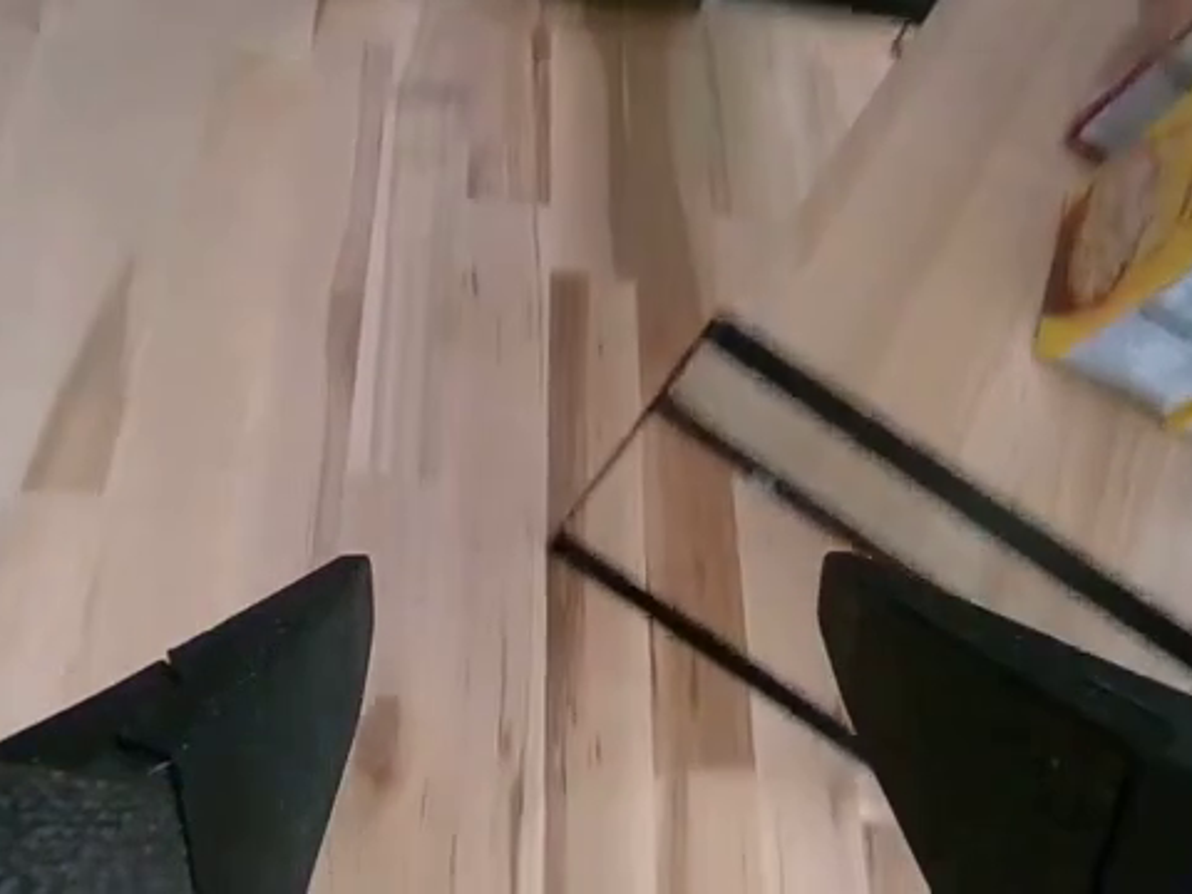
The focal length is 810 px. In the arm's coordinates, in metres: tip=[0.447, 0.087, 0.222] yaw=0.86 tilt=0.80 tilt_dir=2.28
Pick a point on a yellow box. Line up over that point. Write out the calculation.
Yellow box: at (1178, 296)
Going straight down, the gripper lands at: (467, 738)
Error right in the picture ≈ 0.160 m
Error up in the picture ≈ 0.092 m
Picture right, in the arm's axes = (cos(yaw), sin(yaw)) = (cos(0.86), sin(0.86)) = (0.652, 0.758)
Picture up, in the arm's axes = (-sin(yaw), cos(yaw)) = (-0.758, 0.652)
Move = error right × picture right + error up × picture up = 0.160 × (0.652, 0.758) + 0.092 × (-0.758, 0.652) = (0.035, 0.181) m
New position = tip + move = (0.447, 0.087) + (0.035, 0.181) = (0.482, 0.268) m
Distance to move = √(0.035² + 0.181²) = 0.184 m
Lined up before moving (within 0.02 m)? 0.184 ≥ 0.02, so no
